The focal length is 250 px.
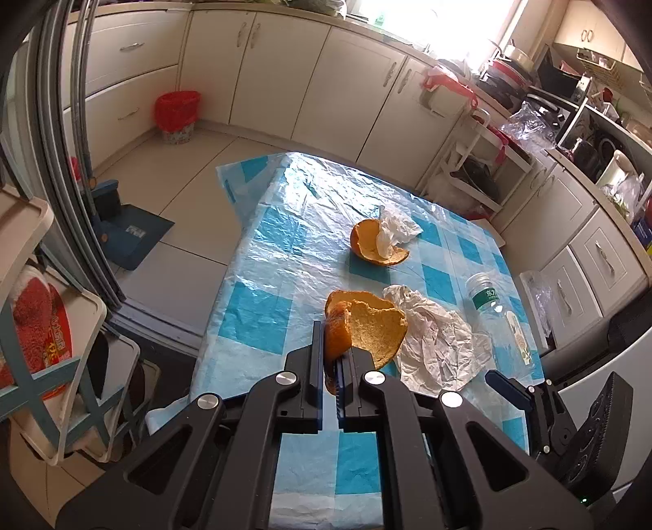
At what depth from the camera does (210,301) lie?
63.7 centimetres

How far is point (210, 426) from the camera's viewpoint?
53 mm

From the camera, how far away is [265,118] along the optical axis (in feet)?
3.679

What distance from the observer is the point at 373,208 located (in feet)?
1.240

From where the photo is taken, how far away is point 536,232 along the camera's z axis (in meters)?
0.787

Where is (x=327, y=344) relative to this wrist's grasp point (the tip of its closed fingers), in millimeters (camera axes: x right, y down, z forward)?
(2, -3, -34)

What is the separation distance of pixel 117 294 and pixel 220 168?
432 millimetres

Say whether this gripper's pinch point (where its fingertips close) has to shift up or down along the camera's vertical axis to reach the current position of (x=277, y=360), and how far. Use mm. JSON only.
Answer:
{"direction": "down", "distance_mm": 42}

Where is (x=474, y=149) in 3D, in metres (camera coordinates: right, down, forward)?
(0.749, -0.575, 0.984)

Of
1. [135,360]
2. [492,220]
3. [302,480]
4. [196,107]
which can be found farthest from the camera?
[492,220]

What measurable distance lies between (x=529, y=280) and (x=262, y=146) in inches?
55.56

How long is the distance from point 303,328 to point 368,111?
3.808 ft

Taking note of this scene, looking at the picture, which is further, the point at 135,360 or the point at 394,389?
the point at 135,360

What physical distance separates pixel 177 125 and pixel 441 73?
1227 mm

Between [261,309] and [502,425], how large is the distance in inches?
12.55

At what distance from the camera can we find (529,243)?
2.685 ft

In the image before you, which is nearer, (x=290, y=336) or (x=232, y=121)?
(x=290, y=336)

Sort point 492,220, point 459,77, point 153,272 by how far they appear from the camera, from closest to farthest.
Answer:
1. point 153,272
2. point 459,77
3. point 492,220

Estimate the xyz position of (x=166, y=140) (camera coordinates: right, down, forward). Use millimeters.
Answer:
(-811, -638, 986)

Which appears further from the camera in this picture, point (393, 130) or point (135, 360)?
point (393, 130)

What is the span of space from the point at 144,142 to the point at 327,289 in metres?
1.361

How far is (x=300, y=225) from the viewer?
0.298 m

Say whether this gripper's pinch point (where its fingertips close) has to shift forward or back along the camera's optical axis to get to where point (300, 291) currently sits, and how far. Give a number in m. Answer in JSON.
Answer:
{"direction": "forward", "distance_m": 0.112}

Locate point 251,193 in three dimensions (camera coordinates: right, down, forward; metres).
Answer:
(-0.131, -0.129, 0.431)

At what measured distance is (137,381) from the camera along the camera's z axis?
0.379 meters

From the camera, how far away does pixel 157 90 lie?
806mm

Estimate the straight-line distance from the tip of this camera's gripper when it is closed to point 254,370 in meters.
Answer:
0.086
